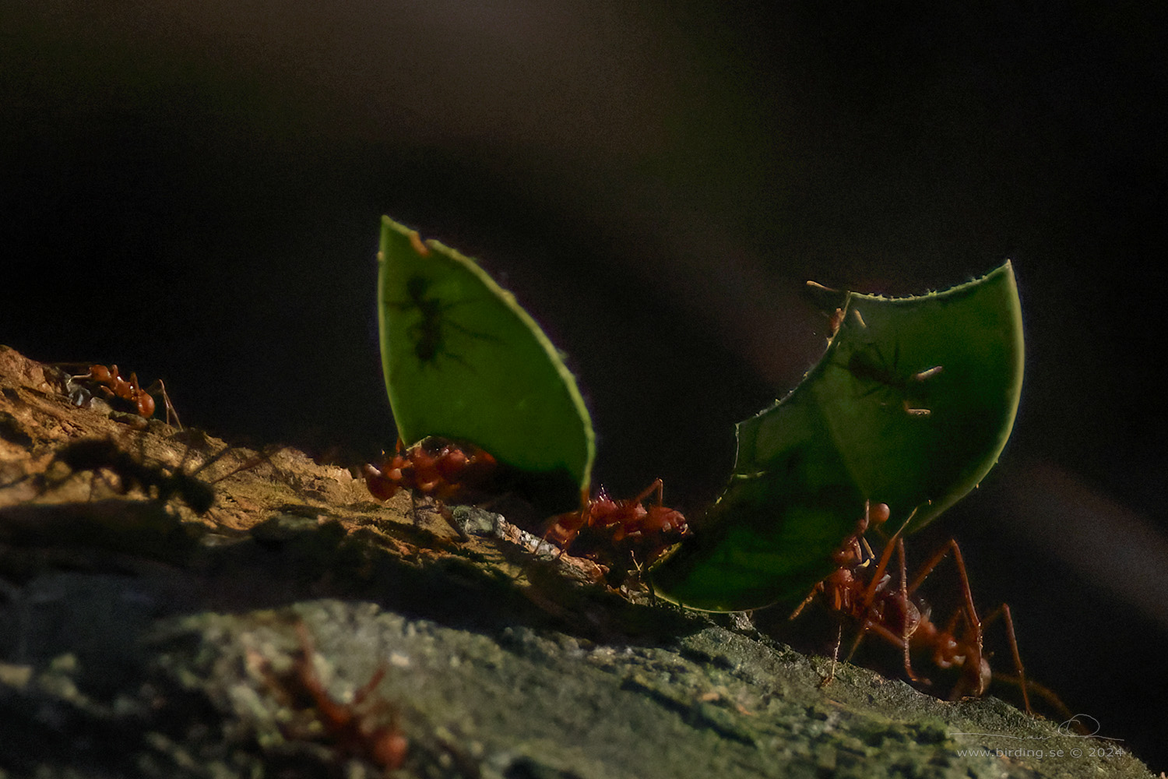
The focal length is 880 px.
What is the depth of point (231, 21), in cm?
5.2
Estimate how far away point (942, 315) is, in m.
0.033
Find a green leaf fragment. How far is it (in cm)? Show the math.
Location: (860, 442)
Edge pixels: (681, 603), (1018, 298)
Apparent span = √((1018 − 681)² + (603 − 298)²) = 455 px
Real span ≈ 1.8 cm
Distance from the camera = focal length × real span ÷ apparent span = 880 × 1.8 ÷ 455 = 3.5 cm
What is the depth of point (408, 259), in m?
0.030
